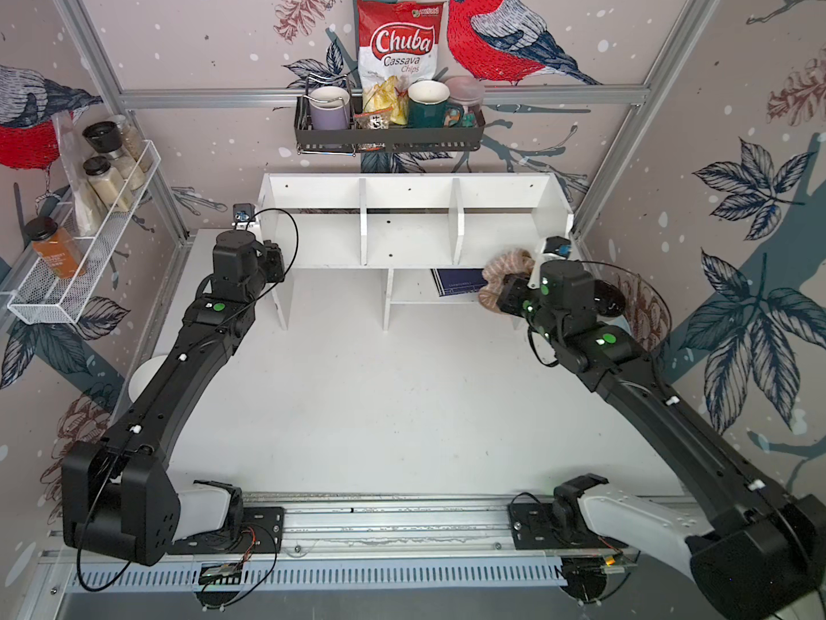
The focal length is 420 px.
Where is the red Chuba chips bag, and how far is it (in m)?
(404, 45), 0.805 m
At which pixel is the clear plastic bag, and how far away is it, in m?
(86, 220), 0.714 m
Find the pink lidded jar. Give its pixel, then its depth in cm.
(467, 93), 85.7 cm
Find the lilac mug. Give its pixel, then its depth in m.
(329, 105), 0.816 m
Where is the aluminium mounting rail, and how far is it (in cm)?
(355, 528), 75.9 cm
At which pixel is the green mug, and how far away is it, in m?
(429, 105), 0.811 m
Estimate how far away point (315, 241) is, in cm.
86.9
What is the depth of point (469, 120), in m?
0.905
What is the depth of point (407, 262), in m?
0.832
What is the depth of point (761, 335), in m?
0.715
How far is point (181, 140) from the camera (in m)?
1.053
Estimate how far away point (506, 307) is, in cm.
70.0
